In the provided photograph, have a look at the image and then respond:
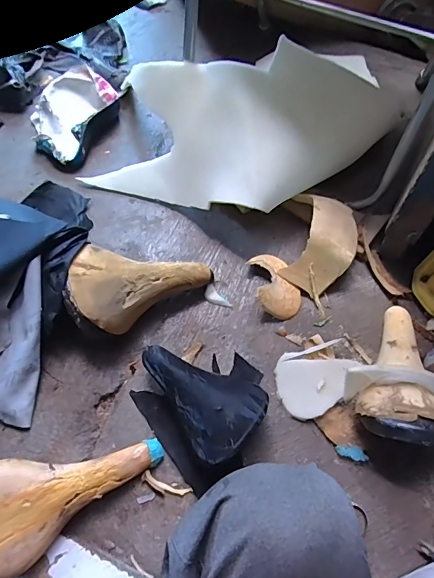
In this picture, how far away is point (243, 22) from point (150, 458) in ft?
3.243

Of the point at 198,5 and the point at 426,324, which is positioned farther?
the point at 198,5

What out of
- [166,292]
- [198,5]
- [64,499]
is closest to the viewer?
[64,499]

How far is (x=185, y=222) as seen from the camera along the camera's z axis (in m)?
0.767

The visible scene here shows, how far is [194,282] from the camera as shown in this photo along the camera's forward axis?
67.1cm

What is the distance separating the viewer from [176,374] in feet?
1.942

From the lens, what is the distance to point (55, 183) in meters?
0.784

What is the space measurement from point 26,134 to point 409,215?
0.779 metres

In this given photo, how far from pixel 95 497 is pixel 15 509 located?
0.097m

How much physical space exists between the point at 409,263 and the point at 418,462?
32.2 centimetres

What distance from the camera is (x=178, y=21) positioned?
94.8cm

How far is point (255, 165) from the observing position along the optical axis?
662mm

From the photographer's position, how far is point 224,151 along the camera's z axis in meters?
0.675

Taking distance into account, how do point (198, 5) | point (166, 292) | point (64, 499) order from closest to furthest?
point (64, 499)
point (166, 292)
point (198, 5)

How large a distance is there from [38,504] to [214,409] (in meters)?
0.253

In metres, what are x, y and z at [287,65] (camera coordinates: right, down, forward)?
(0.115, -0.366, 0.660)

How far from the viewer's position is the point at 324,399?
24.23 inches

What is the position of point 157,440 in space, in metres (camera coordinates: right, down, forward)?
(-0.088, 0.225, 0.598)

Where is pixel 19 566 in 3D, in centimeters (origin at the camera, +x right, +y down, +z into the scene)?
(-24.1, 33.8, 49.2)

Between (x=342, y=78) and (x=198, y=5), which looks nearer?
(x=342, y=78)

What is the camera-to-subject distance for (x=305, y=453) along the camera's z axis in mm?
597

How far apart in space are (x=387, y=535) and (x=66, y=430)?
1.588ft
